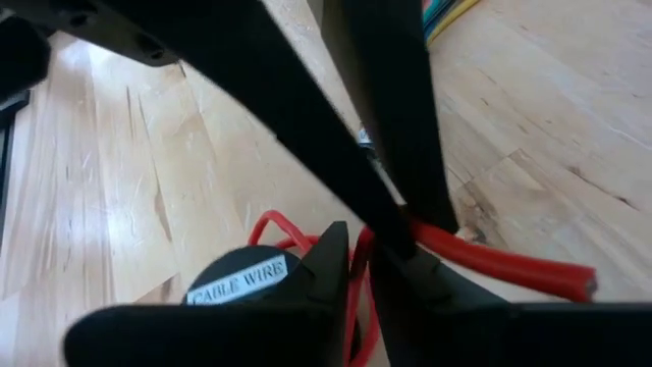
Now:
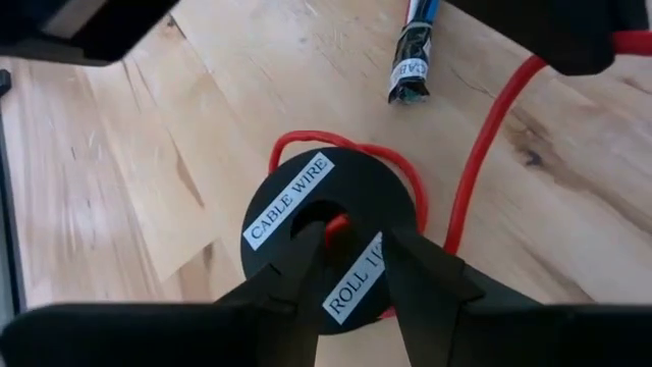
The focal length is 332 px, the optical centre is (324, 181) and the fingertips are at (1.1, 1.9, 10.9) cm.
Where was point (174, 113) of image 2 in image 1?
[162, 146]
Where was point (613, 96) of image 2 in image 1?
[559, 182]
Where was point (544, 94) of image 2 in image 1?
[497, 172]
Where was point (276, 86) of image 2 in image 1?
[255, 132]
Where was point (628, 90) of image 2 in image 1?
[572, 178]
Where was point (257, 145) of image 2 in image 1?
[229, 187]
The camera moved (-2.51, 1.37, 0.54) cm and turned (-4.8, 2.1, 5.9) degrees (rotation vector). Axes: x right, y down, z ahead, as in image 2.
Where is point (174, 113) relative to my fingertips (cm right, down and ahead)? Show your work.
Same point in image 1: (162, 146)
Lens distortion: small
Without the rotation = (162, 146) rotated by (4.8, -2.1, -5.9) degrees = (141, 135)
Parallax in x = 141 - 174 = -33 px
Pixels from centre = 141 - 324 = -183 px
Depth = (focal length * move right - pixels from centre * move ahead) / parallax = (332 * (-2.51) - (-183) * 0.54) / (-33) = (-833.32 - (-98.82)) / (-33) = -734.5 / (-33) = 22.3 cm
Right of the camera = (x - centre x) * depth / focal length = (174 - 324) * 22.3 / 332 = -10.1 cm
Down from the camera = (y - centre y) * depth / focal length = (113 - 181) * 22.3 / 332 = -4.6 cm
Offset = (right, down, depth) - fingertips = (-10.1, -4.6, 22.3) - (1.1, 1.9, 10.9) = (-11.2, -6.5, 11.4) cm
Is that point where the fingertips would close? no
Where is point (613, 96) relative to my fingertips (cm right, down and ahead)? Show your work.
Same point in image 1: (559, 182)
Lens distortion: small
Without the rotation = (559, 182) rotated by (4.8, -2.1, -5.9) degrees = (540, 131)
Parallax in x = 540 - 613 = -73 px
Pixels from centre = 540 - 324 = 216 px
Depth = (focal length * move right - pixels from centre * move ahead) / parallax = (332 * (-2.51) - 216 * 0.54) / (-73) = (-833.32 - 116.64) / (-73) = -949.96 / (-73) = 13.0 cm
Right of the camera = (x - centre x) * depth / focal length = (613 - 324) * 13.0 / 332 = 11.3 cm
Down from the camera = (y - centre y) * depth / focal length = (96 - 181) * 13.0 / 332 = -3.3 cm
Offset = (right, down, depth) - fingertips = (11.3, -3.3, 13.0) - (1.1, 1.9, 10.9) = (10.2, -5.2, 2.1) cm
Is that point where the fingertips would close? no
